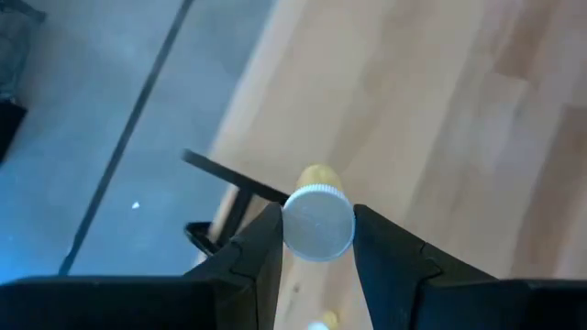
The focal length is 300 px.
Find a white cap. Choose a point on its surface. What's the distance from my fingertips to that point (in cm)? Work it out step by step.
Where the fingertips would meet: pixel (322, 219), depth ≈ 11.0 cm
White cap: pixel (318, 214), depth ≈ 9.9 cm
Forward = object depth - fingertip depth = 9.9 - 11.0 = -1.1 cm
Right of the fingertips ≈ -0.2 cm
Down from the fingertips ≈ -0.3 cm
Straight-line distance = √(forward² + right² + down²) = √((-1.1)² + (-0.2)² + (-0.3)²) = 1.2 cm
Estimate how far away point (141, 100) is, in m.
1.618
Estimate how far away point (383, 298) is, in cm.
7.8
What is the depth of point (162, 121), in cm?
154.8
